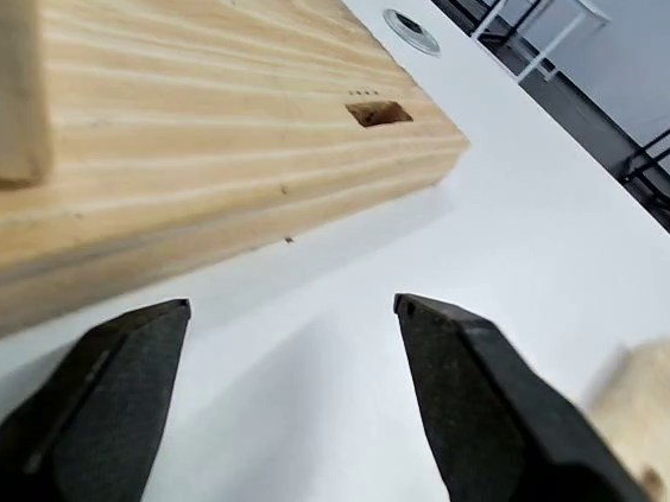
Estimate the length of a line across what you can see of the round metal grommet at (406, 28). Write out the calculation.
True span ≈ 6.8 cm
Opposite edges: (383, 11), (439, 53)
Span in pixels = √((439 − 383)² + (53 − 11)²) = 70 px
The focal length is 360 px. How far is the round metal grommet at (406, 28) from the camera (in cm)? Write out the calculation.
Depth = focal length × true span / span in pixels = 360 × 6.8 / 70 = 35.0 cm
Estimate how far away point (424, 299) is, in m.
0.094
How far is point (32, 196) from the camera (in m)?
0.076
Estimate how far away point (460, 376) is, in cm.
6.7
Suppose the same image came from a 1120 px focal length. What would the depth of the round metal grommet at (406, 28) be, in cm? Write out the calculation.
Depth = focal length × true span / span in pixels = 1120 × 6.8 / 70 = 108.8 cm
